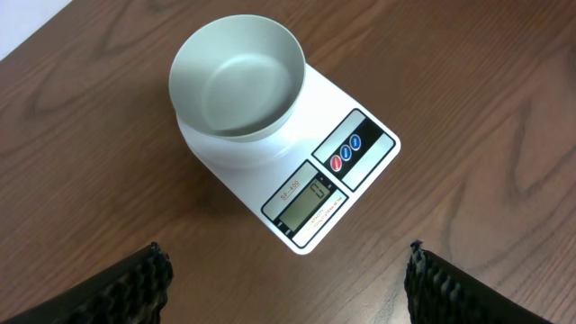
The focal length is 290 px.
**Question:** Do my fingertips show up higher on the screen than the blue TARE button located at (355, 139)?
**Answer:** no

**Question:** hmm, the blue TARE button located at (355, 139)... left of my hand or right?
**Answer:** right

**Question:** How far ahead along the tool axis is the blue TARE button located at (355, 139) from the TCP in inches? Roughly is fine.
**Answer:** 8 inches

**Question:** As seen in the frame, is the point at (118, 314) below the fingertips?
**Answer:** yes

